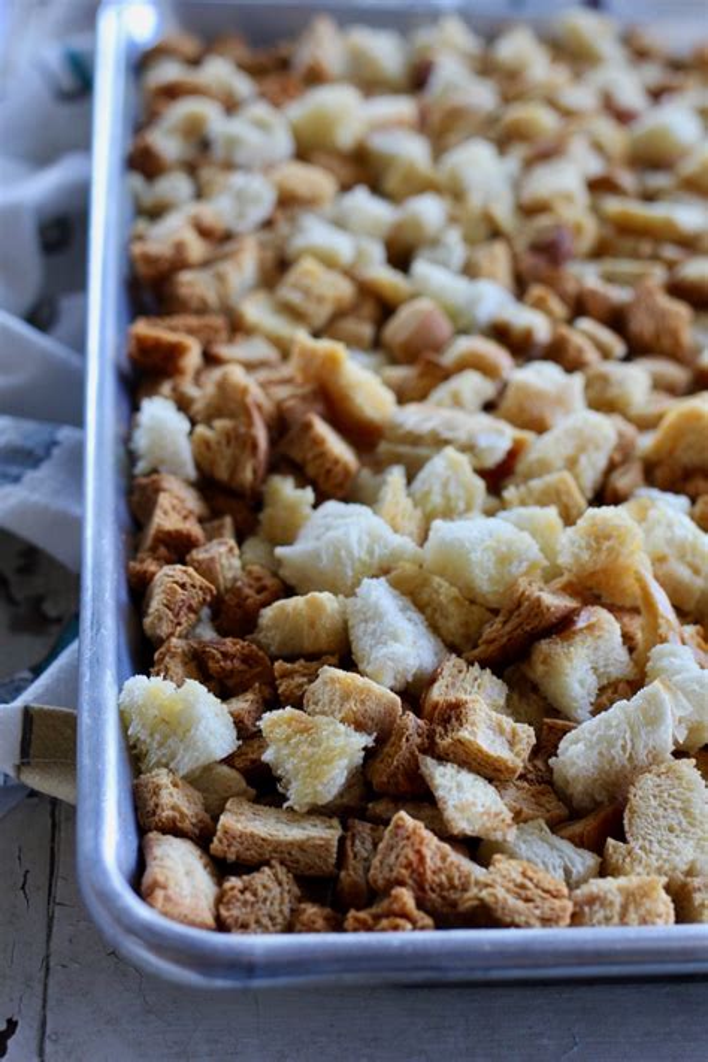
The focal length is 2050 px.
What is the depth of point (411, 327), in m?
0.61
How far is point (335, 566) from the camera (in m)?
0.51
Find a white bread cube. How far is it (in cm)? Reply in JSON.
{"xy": [342, 550], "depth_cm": 51.4}
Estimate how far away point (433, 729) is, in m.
0.47
